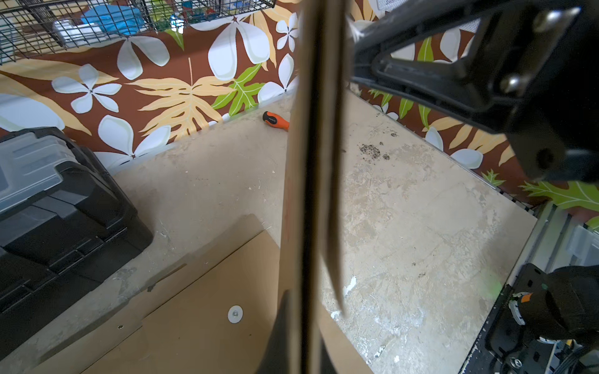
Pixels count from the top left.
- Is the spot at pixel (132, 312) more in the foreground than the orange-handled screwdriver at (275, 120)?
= yes
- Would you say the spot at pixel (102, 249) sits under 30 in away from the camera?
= yes
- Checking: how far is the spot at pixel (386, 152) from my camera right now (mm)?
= 581
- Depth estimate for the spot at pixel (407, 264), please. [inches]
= 16.1
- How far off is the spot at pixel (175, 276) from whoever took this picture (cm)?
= 37.3
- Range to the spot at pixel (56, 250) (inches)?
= 10.8
